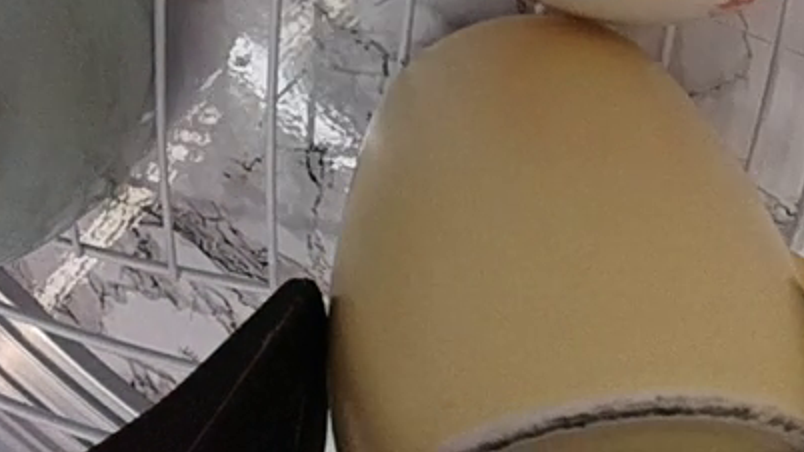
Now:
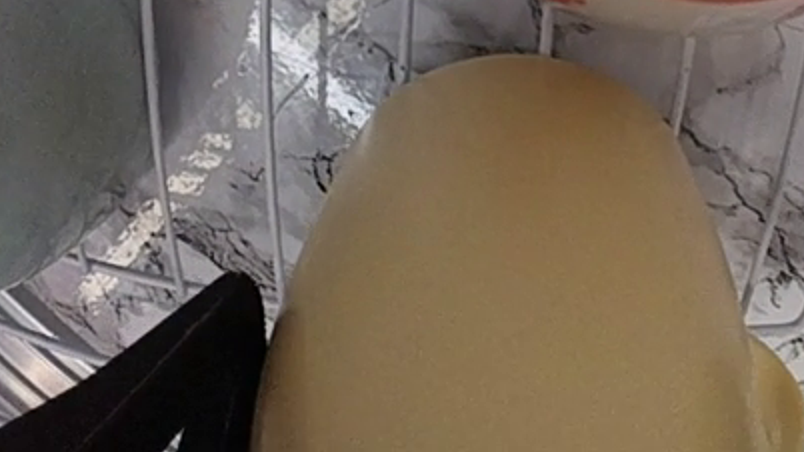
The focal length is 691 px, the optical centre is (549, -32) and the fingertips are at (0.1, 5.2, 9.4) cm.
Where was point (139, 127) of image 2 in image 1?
[141, 115]
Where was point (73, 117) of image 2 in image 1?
[82, 96]
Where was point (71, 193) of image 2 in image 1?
[75, 174]
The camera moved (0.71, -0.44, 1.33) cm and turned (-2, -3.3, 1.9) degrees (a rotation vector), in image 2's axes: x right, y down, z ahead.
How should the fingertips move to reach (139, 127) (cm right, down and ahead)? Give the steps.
Match in image 1: (141, 115)
Lens distortion: too large to triangulate
Depth by eye ≈ 13.7 cm
Right of the camera ≈ -9.5 cm
Down from the camera ≈ 3.6 cm
From the fingertips = (right, down, depth) - fingertips = (-9.5, 3.6, 13.7) - (0.1, 5.2, 9.4) = (-9.6, -1.6, 4.3) cm
Would closing now pinch that exact spot? no
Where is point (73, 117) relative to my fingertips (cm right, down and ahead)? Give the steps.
Match in image 1: (82, 96)
Lens distortion: too large to triangulate
Depth by eye ≈ 11.1 cm
Right of the camera ≈ -9.3 cm
Down from the camera ≈ 2.9 cm
From the fingertips = (right, down, depth) - fingertips = (-9.3, 2.9, 11.1) - (0.1, 5.2, 9.4) = (-9.4, -2.3, 1.7) cm
Would closing now pinch that exact spot? no
